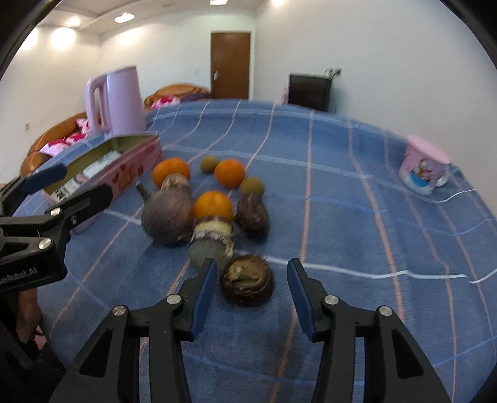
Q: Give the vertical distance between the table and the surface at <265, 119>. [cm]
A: 2.8 cm
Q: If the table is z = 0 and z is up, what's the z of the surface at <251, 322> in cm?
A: 0.0 cm
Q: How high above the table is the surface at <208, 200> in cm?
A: 2.8 cm
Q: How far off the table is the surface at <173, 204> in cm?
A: 3.7 cm
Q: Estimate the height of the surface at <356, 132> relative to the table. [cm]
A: 3.7 cm
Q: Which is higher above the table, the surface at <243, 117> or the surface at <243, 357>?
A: the surface at <243, 117>
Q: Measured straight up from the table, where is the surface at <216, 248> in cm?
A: 2.2 cm
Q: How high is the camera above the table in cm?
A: 12.5 cm
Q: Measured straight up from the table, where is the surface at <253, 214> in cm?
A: 2.5 cm
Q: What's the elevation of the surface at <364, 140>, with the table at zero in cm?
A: 2.7 cm
